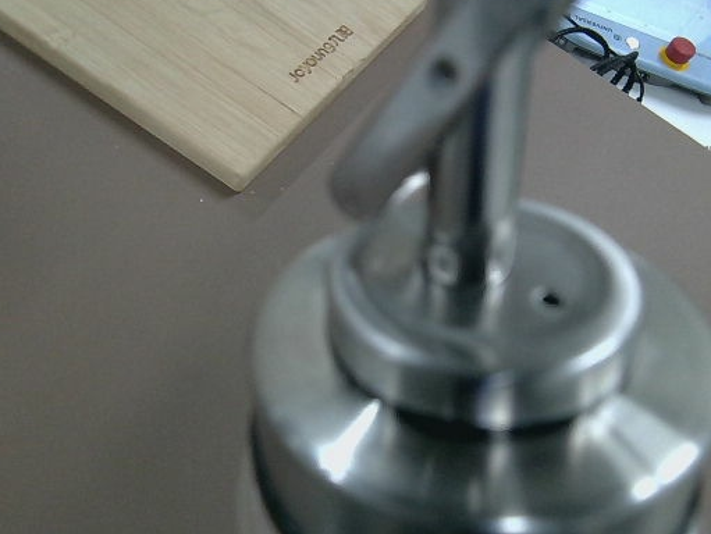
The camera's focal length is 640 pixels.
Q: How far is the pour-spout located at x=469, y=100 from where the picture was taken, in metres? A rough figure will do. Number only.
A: 0.11
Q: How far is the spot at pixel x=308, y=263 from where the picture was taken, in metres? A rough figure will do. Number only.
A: 0.17
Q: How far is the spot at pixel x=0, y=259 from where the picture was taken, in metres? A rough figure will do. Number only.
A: 0.34
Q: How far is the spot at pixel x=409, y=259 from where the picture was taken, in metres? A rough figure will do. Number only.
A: 0.14
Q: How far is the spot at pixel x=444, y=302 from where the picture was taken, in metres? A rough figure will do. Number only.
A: 0.13
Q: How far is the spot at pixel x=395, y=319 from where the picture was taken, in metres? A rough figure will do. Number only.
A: 0.13
